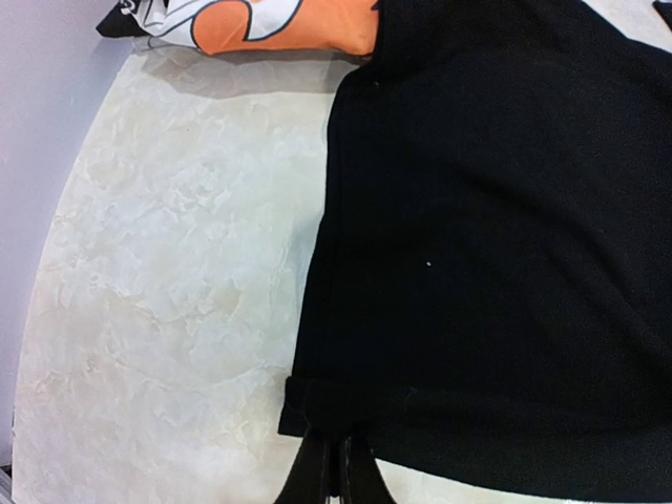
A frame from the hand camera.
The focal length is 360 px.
viewer distance to the spot at (97, 245) (inches):
9
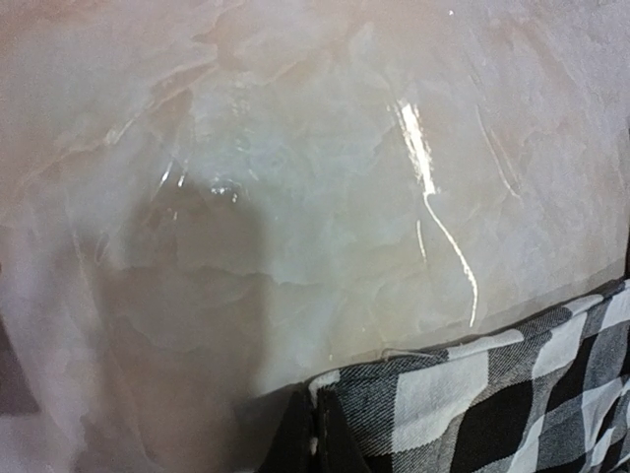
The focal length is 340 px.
viewer distance to the spot at (479, 249) (inches):
5
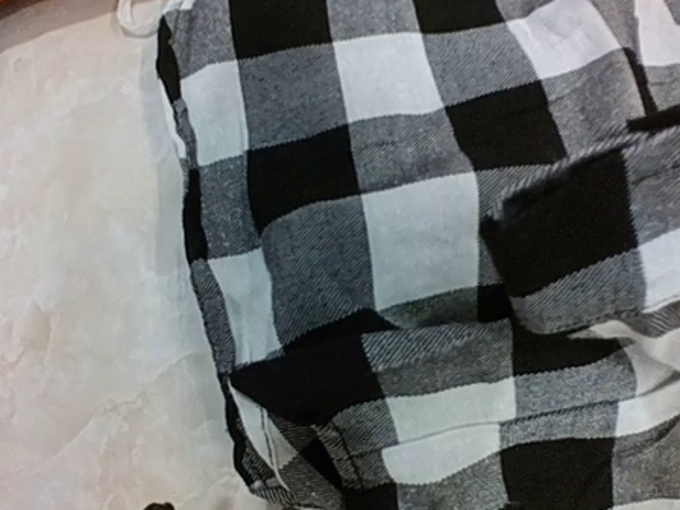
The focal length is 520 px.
viewer distance to the spot at (601, 500) (inches):
6
